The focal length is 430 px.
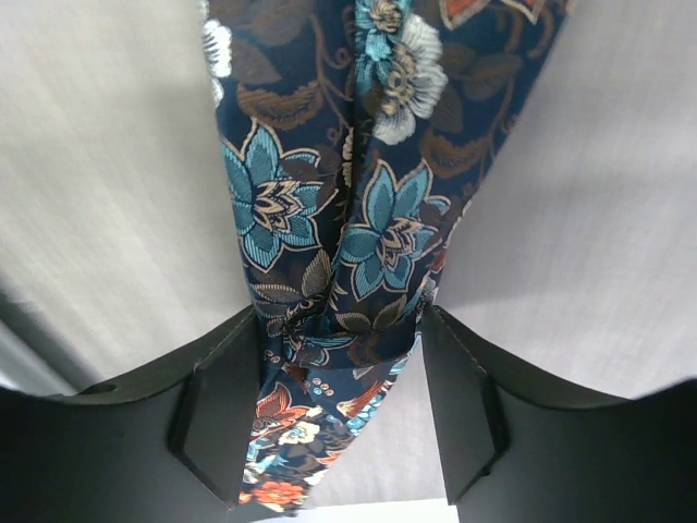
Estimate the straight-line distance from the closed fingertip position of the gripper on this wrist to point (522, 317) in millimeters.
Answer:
69

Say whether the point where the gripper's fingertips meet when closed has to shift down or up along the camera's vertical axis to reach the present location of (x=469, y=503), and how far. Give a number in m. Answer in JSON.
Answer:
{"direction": "down", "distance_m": 0.033}

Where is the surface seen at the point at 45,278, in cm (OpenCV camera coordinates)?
(-9.9, 0.6, 13.7)

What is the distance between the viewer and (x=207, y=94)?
0.320 feet

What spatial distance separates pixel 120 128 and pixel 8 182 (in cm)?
3.8

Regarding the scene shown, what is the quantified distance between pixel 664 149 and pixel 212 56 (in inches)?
4.52

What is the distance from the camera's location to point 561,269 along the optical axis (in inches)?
5.65

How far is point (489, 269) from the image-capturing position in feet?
0.466

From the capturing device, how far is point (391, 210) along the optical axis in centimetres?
9.7

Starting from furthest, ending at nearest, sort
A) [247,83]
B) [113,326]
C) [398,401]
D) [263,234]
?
[398,401], [113,326], [263,234], [247,83]

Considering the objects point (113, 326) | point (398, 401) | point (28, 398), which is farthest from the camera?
point (398, 401)

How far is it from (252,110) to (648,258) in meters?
0.136

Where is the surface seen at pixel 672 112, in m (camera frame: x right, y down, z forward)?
(0.080, -0.037, 0.105)

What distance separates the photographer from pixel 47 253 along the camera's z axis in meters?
0.130

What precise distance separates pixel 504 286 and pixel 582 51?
0.254ft

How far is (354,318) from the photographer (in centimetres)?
11.8

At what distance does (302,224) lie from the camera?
102 millimetres

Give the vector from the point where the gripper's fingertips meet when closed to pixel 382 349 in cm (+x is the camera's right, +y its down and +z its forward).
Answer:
(1.2, 0.8, -2.5)

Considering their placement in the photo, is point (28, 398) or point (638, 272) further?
point (638, 272)

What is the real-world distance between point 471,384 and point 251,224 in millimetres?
61

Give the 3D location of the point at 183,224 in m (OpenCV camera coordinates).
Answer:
(-0.049, -0.010, 0.124)

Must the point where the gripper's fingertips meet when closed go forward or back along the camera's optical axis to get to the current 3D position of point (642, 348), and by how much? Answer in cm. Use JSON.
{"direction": "forward", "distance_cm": 3.1}

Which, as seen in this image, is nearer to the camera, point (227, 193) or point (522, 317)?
point (227, 193)

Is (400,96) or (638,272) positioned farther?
(638,272)

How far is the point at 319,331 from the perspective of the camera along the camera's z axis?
0.404 ft

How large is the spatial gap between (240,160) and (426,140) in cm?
3.9

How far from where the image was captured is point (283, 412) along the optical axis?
0.489 ft
